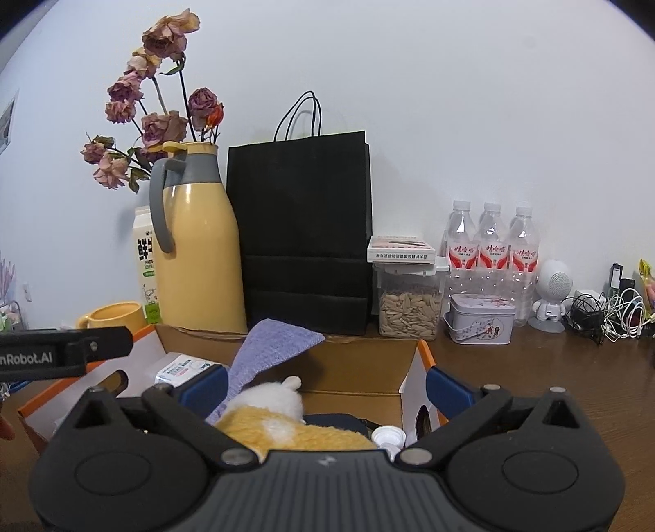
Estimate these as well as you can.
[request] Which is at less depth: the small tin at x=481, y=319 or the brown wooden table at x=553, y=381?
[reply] the brown wooden table
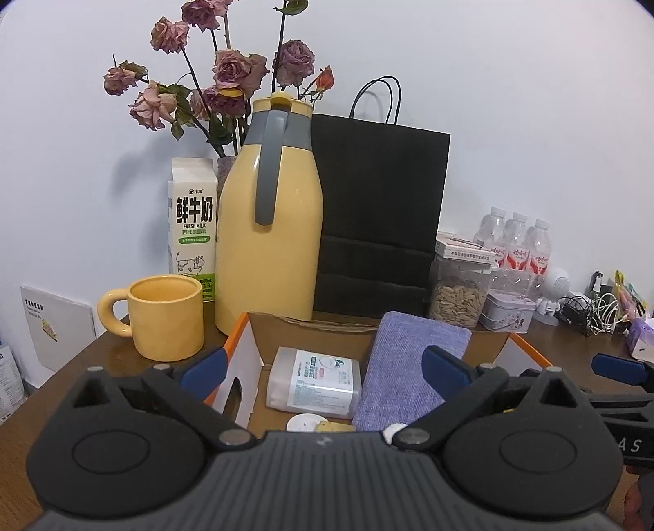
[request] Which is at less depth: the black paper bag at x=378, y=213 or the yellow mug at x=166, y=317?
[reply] the yellow mug
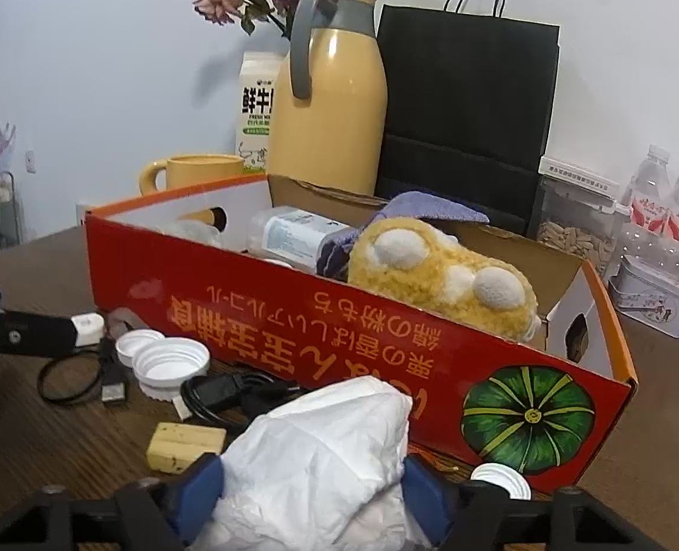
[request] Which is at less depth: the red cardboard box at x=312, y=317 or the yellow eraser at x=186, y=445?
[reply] the yellow eraser
